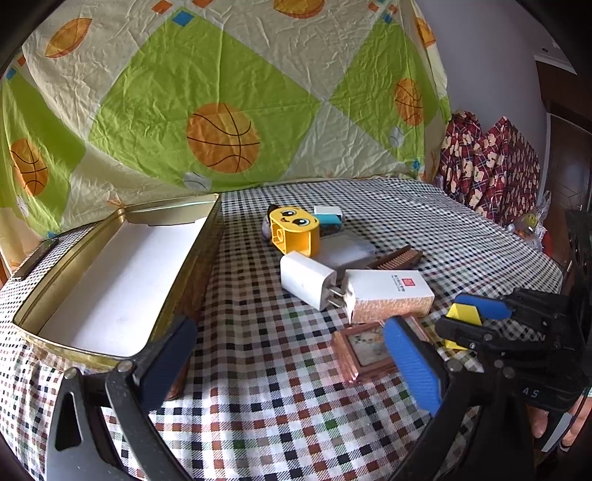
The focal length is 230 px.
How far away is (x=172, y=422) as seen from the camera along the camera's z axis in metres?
0.098

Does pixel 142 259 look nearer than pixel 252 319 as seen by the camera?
No

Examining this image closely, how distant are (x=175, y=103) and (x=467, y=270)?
0.570m

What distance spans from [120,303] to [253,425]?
0.176m

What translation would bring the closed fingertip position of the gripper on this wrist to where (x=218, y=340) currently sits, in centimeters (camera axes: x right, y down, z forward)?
(-5.4, 3.2, 2.7)

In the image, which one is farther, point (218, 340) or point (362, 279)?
point (362, 279)

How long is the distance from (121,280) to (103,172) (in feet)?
1.081

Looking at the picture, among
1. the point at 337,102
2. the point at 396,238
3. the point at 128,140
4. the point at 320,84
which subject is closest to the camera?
the point at 396,238

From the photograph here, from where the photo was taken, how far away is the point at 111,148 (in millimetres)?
328

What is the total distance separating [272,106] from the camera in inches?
16.13

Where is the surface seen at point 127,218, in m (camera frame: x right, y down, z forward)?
(-0.287, -0.061, 0.323)

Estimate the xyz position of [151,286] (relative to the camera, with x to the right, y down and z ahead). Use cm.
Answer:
(-14.7, 3.5, 20.7)

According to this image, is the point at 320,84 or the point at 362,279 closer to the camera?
the point at 362,279

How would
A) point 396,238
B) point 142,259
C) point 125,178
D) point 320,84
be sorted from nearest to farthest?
point 142,259 → point 396,238 → point 125,178 → point 320,84

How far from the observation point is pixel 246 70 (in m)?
0.350

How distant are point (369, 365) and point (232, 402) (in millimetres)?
90

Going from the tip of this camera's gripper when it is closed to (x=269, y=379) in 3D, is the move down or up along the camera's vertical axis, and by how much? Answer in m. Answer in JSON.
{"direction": "down", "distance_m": 0.051}

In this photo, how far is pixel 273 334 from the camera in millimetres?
170

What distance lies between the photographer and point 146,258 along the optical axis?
25.2cm

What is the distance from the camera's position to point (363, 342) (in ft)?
0.465

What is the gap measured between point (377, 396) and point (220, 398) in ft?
0.334

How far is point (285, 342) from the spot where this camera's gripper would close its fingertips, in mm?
47

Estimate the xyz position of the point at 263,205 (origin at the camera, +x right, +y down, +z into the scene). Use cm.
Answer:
(-4.9, -8.8, 41.8)

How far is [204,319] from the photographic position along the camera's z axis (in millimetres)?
181

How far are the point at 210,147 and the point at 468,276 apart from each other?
1.636 ft

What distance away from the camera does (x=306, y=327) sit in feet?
0.577

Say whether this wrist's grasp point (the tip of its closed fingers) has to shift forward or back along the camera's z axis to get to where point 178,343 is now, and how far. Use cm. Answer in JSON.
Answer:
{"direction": "back", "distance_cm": 4.5}
